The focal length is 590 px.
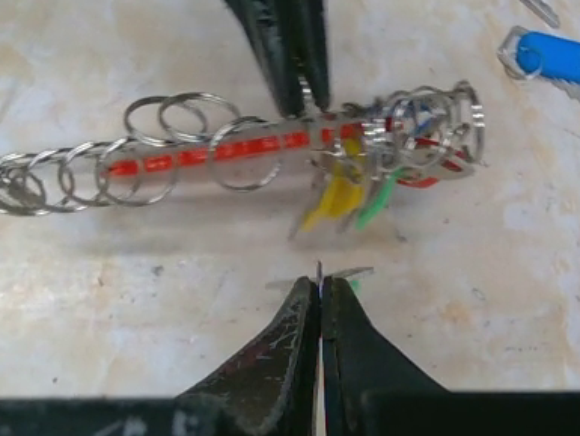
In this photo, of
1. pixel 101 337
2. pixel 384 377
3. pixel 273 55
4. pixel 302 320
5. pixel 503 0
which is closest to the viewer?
pixel 384 377

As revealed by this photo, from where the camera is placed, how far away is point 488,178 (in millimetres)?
265

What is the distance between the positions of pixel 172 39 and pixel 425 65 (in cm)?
11.4

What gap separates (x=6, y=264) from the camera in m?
0.23

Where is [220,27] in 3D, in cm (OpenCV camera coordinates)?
(-3.0, -8.3, 26.1)

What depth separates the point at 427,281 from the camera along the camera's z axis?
25.2 cm

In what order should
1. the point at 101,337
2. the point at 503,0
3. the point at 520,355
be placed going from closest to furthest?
the point at 101,337 → the point at 520,355 → the point at 503,0

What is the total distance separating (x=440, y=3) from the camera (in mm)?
278

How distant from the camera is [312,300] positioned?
0.12 m

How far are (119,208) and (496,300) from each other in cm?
16.4

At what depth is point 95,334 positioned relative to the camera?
9.07 inches

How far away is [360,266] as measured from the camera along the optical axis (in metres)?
0.25

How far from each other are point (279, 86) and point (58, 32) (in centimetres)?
14.5

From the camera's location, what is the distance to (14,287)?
0.23 metres

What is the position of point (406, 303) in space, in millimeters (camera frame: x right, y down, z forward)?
(50, 37, 248)

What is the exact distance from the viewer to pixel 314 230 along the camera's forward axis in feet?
0.82

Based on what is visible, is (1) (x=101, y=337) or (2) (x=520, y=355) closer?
(1) (x=101, y=337)

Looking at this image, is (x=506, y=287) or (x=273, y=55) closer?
(x=273, y=55)

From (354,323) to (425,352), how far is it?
149mm

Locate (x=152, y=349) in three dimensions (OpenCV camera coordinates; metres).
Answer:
(-0.052, 0.050, 0.232)

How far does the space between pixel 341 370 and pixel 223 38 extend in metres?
0.20

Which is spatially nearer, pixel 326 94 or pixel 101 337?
pixel 326 94

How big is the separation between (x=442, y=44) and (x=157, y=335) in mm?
182
